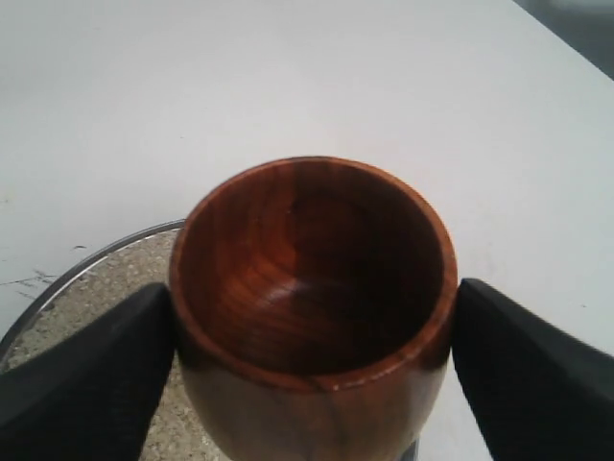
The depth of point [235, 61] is 50.6 cm.
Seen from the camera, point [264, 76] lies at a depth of 48.8 cm.
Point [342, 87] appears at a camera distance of 47.2 cm.
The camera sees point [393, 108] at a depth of 45.0 cm.
